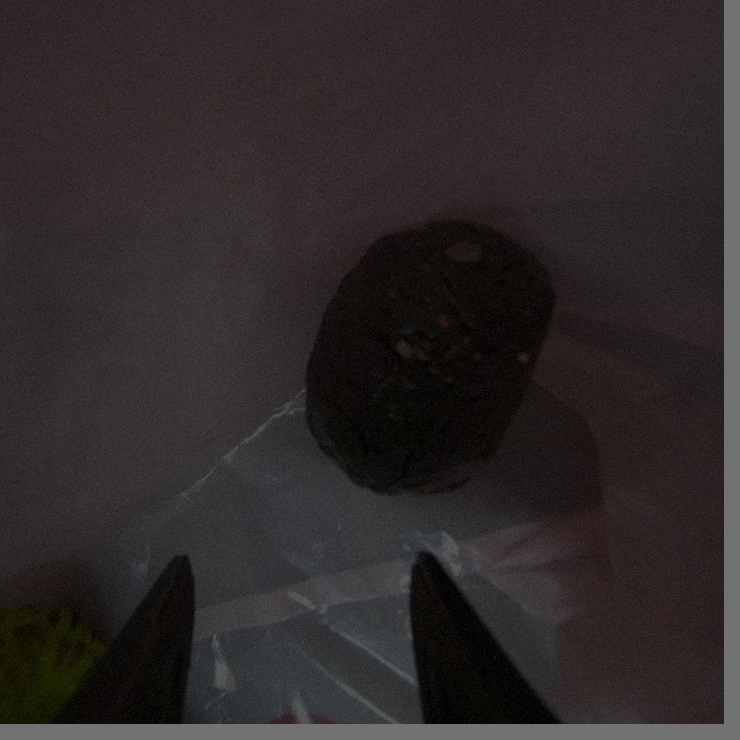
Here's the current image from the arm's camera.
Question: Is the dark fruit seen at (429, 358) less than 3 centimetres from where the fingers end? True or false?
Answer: False.

